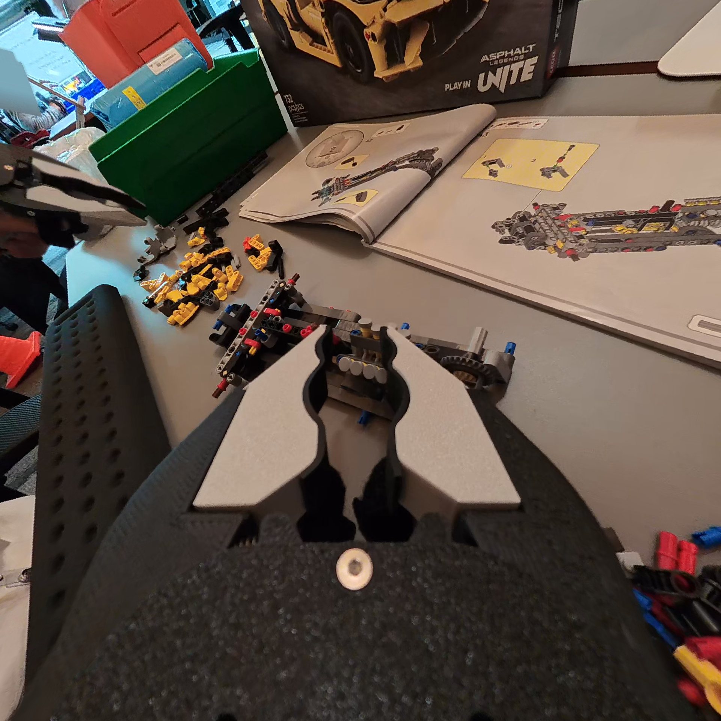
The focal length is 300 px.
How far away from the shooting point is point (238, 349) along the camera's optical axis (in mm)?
222

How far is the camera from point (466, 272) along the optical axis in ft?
0.698

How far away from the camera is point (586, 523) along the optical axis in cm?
6.0

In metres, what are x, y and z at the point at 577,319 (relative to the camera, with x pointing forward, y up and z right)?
(0.170, 0.023, 0.122)

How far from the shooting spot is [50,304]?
3.784ft

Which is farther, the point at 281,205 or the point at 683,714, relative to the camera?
the point at 281,205

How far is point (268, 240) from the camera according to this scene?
0.343 m

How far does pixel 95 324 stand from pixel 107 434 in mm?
174

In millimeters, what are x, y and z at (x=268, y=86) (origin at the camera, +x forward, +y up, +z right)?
(458, 415, -139)

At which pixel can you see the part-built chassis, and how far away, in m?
[288,328], 0.198 m

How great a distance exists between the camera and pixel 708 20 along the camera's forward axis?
0.263 metres

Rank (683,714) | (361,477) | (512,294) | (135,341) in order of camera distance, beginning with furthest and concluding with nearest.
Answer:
(135,341)
(512,294)
(361,477)
(683,714)

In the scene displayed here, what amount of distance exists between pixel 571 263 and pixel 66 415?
15.92 inches

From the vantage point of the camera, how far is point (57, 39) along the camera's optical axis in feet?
7.583

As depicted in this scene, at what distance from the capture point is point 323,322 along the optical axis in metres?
0.225

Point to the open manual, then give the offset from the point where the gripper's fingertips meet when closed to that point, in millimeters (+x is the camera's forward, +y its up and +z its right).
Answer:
(546, 234), offset (54, 71, 127)

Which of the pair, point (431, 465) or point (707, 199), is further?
point (707, 199)

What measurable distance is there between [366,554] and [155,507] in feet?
0.148

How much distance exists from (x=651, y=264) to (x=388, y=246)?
170 mm
